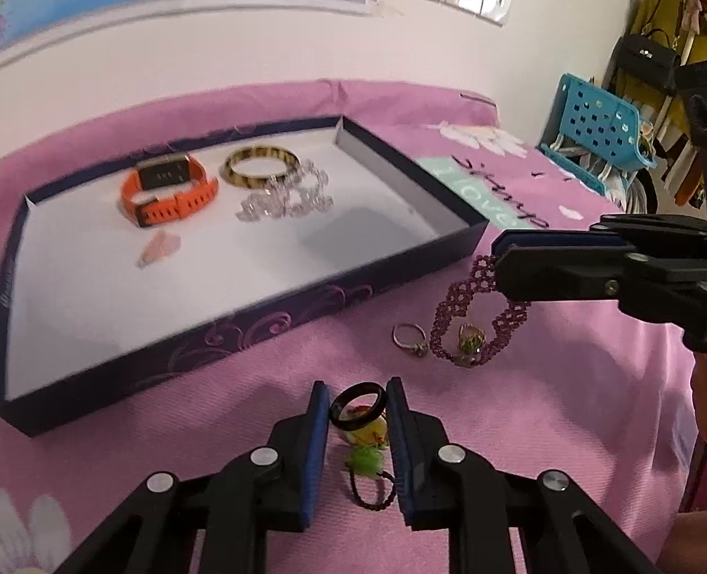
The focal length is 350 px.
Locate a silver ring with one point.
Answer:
(408, 338)

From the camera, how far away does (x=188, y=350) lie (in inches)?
5.13

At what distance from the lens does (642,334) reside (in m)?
0.21

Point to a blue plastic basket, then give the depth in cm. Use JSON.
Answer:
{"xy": [598, 130], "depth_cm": 62.2}

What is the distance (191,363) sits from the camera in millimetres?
137

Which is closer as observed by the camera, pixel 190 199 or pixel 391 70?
pixel 190 199

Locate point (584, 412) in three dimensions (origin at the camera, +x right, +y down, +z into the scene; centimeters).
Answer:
(13.6, 7.2, 15.9)

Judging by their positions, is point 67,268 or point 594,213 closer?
point 67,268

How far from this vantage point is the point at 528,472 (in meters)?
0.13

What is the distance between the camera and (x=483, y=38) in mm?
441

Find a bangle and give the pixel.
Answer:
[258,165]

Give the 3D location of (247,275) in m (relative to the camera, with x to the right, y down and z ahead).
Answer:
(-0.059, -0.007, 0.187)

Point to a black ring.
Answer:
[343, 421]

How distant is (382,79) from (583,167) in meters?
0.63

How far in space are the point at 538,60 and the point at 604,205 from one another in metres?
0.42

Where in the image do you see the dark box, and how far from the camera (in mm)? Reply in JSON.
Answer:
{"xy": [217, 333], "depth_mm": 135}

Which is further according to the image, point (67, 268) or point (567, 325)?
point (567, 325)

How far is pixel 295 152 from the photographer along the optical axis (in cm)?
29.5

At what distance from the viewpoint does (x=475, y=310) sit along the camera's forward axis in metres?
0.20

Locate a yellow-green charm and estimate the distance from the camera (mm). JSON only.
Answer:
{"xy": [366, 459], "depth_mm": 123}

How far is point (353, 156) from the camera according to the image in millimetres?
309

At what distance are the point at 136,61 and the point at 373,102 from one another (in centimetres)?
29.3

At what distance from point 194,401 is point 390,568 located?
0.353 feet
